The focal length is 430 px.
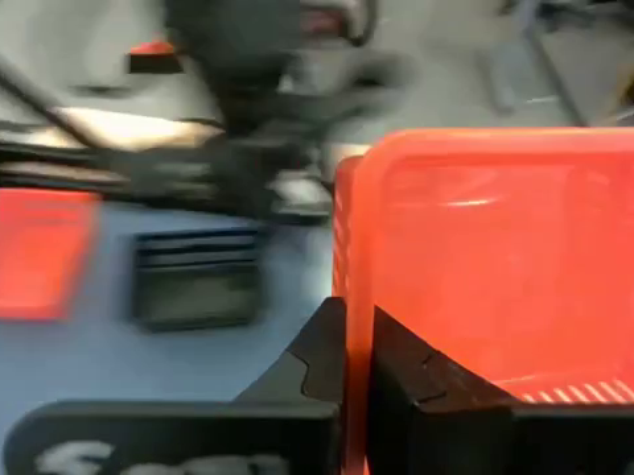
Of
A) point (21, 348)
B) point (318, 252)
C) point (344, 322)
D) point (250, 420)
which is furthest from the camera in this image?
point (318, 252)

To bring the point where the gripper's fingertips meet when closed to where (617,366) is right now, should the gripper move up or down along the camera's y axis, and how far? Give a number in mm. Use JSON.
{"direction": "down", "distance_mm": 41}

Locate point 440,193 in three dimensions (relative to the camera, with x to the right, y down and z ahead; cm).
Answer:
(4.5, -1.6, 15.7)

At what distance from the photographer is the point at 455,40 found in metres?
2.72

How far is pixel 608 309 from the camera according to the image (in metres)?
0.20

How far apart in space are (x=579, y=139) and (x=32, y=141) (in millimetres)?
677

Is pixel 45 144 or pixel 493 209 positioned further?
pixel 45 144

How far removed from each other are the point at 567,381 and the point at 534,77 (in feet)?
9.03

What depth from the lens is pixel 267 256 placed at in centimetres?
53.4

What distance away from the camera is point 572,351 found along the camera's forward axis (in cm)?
19.9

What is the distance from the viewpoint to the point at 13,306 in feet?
1.41

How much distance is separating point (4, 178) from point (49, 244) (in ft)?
0.45

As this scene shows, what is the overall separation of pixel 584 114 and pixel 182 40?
2.62m

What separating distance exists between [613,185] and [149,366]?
16.30 inches

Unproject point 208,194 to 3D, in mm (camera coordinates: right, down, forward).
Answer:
(-145, -57, 561)

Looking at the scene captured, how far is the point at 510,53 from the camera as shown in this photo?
8.695ft

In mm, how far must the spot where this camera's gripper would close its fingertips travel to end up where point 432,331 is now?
83

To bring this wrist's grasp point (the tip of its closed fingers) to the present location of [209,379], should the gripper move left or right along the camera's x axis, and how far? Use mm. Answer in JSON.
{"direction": "left", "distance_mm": 116}

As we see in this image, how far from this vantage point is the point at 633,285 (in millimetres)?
193

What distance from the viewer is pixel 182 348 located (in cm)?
44.3

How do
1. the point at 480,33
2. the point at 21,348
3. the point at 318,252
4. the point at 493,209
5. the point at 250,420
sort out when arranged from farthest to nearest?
the point at 480,33, the point at 318,252, the point at 21,348, the point at 493,209, the point at 250,420

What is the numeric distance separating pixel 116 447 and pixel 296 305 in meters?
0.47

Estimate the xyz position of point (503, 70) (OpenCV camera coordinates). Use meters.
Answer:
(1.084, -0.973, 2.517)

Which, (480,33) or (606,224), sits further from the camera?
(480,33)

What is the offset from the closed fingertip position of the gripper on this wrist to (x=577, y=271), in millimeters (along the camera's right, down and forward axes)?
(106, -4, 79)

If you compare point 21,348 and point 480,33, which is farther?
point 480,33

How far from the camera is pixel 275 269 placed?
52.4cm
